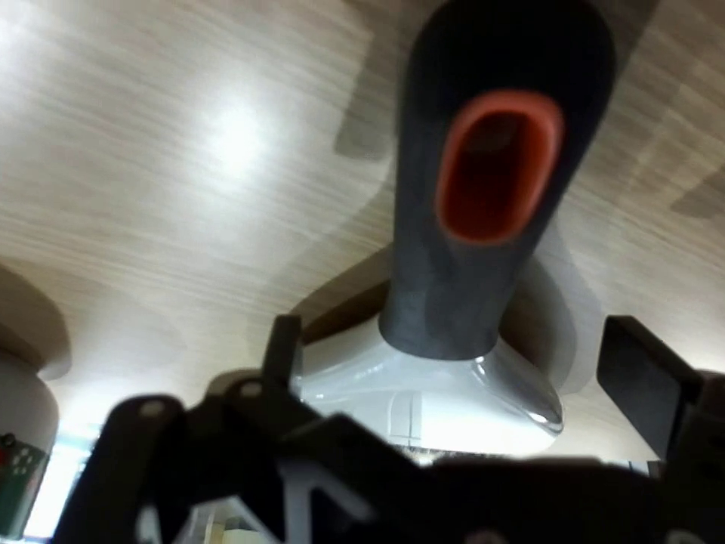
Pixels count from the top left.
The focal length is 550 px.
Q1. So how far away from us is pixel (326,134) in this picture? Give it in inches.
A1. It's roughly 5.4 in from the lens.

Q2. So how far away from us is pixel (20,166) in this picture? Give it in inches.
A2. It's roughly 6.3 in from the lens.

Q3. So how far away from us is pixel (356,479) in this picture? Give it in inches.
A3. It's roughly 3.3 in from the lens.

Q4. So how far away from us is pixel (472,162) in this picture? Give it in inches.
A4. It's roughly 4.9 in from the lens.

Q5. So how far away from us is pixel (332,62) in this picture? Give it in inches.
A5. It's roughly 4.7 in from the lens.

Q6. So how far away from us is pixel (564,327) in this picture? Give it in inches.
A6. It's roughly 8.4 in from the lens.

